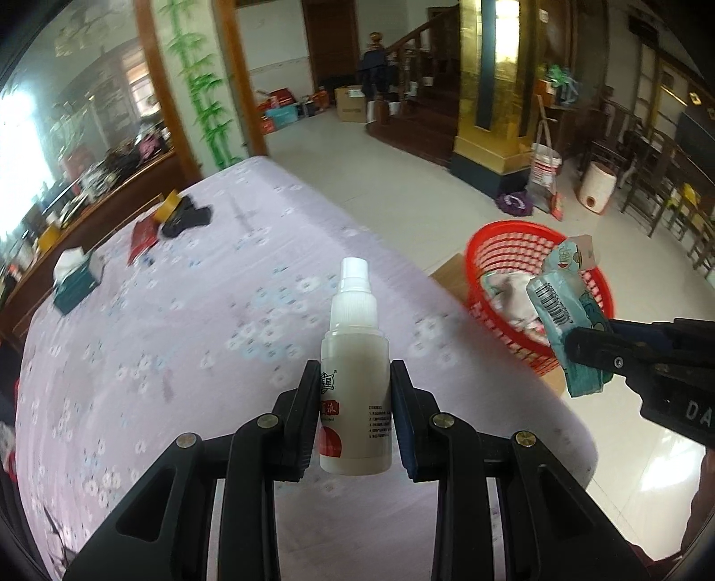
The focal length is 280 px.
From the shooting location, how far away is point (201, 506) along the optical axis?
1.90 inches

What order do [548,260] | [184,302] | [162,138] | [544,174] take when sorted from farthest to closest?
[544,174] → [162,138] → [184,302] → [548,260]

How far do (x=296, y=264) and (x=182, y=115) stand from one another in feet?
2.763

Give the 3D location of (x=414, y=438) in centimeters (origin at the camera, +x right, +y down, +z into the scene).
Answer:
(1.7, 4.2, 7.3)

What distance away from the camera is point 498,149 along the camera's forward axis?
144.5 centimetres

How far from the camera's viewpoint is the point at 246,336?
0.284 metres

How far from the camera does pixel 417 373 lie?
23.4 cm

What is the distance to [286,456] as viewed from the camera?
0.066 metres

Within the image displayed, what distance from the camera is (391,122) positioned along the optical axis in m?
2.501

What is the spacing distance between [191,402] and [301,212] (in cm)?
31.7

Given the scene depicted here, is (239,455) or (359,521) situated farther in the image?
(359,521)

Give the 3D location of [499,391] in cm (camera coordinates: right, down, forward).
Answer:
(12.7, 8.4, 21.1)

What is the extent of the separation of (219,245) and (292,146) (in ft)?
9.214

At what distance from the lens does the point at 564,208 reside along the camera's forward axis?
161.5cm

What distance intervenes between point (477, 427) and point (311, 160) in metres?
2.591

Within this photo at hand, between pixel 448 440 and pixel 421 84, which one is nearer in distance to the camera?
pixel 448 440

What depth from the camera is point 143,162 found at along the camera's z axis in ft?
1.965

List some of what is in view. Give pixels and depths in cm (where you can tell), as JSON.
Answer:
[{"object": "pale purple flowered cloth", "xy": [178, 339], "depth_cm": 29.0}, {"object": "red booklet", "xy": [142, 239], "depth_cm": 42.7}, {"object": "teal tissue box", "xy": [73, 279]}, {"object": "white spray bottle", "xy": [355, 357], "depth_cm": 10.3}]
